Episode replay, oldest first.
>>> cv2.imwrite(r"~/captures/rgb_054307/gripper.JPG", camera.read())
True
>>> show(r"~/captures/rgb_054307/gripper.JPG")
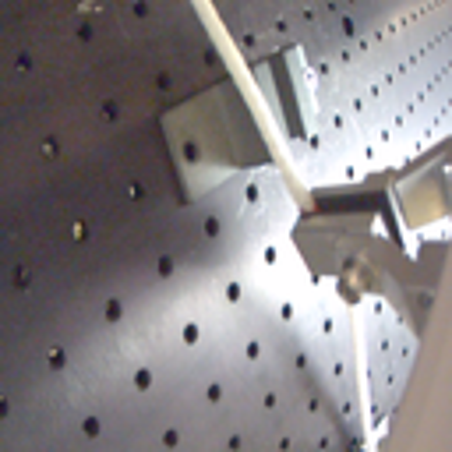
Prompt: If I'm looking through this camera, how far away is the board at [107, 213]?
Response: 5.0 inches

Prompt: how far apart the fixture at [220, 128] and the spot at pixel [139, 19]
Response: 1.9 inches

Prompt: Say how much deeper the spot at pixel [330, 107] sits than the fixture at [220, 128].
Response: 1.9 inches

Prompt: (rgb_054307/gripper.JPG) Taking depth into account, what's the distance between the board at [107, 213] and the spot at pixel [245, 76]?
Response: 2.4 inches

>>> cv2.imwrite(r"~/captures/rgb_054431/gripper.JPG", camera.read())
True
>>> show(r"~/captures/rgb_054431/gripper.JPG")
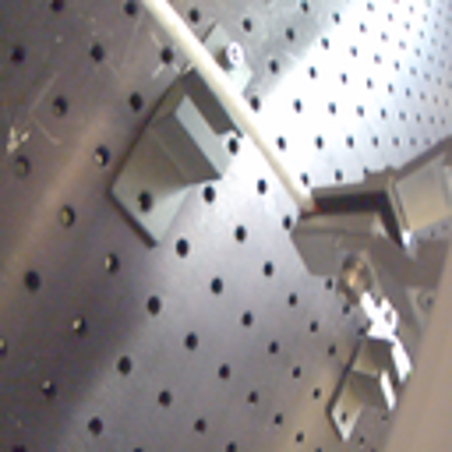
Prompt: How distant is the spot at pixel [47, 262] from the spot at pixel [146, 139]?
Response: 2.3 inches

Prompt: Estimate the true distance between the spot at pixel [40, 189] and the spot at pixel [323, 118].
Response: 6.8 inches

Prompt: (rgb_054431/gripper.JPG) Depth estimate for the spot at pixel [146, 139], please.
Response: 6.2 inches

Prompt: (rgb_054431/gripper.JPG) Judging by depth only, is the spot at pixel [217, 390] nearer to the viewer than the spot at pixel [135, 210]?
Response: no

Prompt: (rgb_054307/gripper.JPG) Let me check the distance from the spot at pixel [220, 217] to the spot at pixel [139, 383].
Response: 2.4 inches

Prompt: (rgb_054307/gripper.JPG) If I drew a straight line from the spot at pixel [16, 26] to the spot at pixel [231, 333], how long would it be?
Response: 5.0 inches

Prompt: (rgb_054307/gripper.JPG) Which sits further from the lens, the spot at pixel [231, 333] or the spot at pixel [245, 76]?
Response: the spot at pixel [231, 333]

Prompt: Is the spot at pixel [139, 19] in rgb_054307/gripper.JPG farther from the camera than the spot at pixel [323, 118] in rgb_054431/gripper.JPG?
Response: no

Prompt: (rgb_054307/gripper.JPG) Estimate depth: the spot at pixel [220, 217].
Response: 6.2 inches

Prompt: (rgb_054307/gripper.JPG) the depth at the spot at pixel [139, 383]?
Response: 5.6 inches

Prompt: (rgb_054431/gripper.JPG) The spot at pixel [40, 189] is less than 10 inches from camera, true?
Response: yes

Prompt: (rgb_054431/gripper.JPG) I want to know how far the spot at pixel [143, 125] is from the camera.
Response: 6.3 inches

